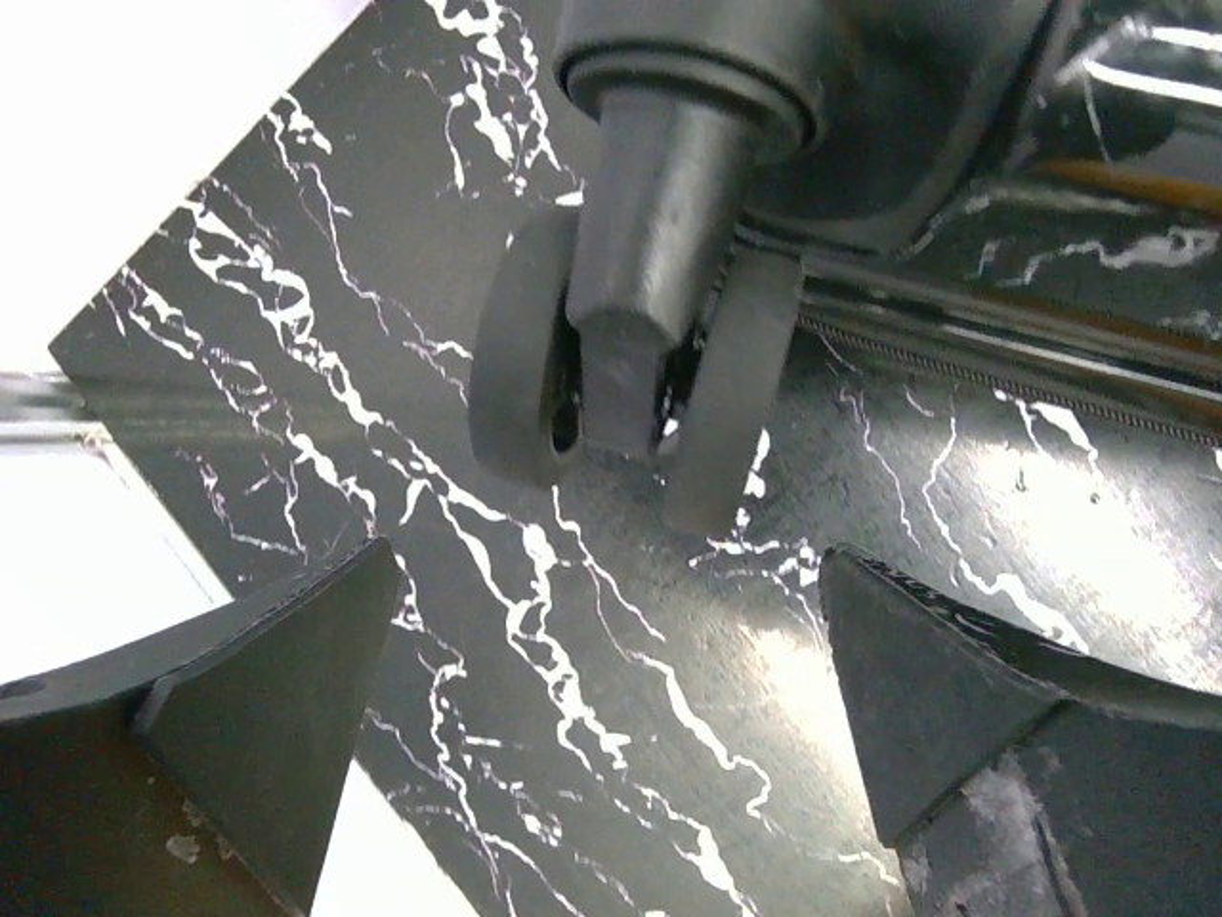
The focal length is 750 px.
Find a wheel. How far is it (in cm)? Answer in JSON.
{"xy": [753, 323], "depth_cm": 13.4}
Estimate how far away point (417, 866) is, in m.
0.36
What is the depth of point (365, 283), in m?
0.35
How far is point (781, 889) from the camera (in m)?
0.33
